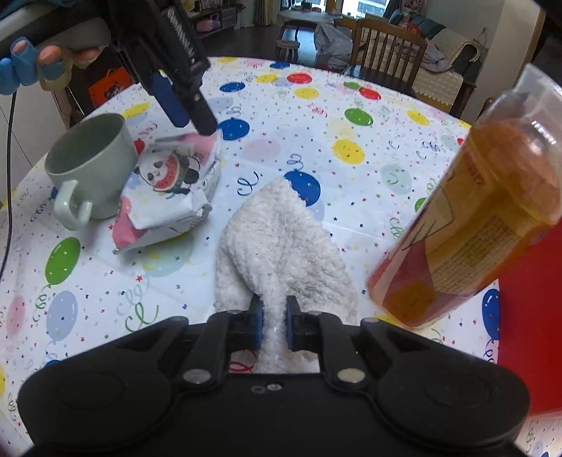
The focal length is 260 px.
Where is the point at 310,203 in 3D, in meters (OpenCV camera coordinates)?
(0.031, -0.033, 0.236)

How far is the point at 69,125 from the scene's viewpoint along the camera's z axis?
4.723 feet

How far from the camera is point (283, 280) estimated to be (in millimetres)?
142

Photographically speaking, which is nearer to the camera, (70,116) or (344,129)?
(344,129)

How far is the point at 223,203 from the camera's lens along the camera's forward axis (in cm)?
23.0

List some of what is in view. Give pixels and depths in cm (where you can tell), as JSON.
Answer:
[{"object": "green mug", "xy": [88, 165], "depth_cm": 15.3}, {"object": "red mat", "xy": [527, 316]}, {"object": "fluffy white cloth", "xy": [281, 242], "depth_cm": 15.4}, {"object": "soft panda-print packet", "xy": [168, 196], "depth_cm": 18.3}]

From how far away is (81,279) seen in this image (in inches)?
7.02

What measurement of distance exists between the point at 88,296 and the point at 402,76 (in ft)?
5.815

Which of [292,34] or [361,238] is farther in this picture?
[292,34]

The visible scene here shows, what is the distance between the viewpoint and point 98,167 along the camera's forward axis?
16.2 centimetres

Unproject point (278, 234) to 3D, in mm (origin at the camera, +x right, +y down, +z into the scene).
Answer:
(1, -3, 157)

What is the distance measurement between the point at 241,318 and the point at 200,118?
0.144 m

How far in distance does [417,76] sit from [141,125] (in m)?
1.685

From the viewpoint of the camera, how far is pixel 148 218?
171 millimetres

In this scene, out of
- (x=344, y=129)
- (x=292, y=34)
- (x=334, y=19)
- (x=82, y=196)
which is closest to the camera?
(x=82, y=196)

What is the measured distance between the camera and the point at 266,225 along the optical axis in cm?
16.0

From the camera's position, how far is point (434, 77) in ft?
3.971

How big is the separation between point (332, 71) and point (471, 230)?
240.6 cm
